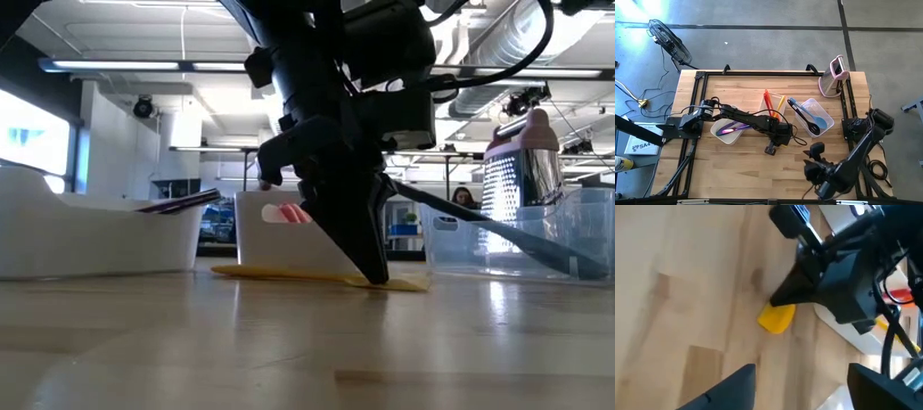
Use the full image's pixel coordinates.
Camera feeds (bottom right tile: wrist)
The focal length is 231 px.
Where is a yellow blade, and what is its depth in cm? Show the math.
Position in the image: (776, 317)
Opposite edges: (763, 306), (790, 323)
Size in the image = √((790 − 763)² + (323 − 306)²) = 32 px
Real size ≈ 4.4 cm
Depth = focal length × real size / size in the image = 231 × 4.4 / 32 = 31.8 cm
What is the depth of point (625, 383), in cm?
19.1
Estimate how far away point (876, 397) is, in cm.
8.0
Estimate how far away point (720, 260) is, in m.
0.265
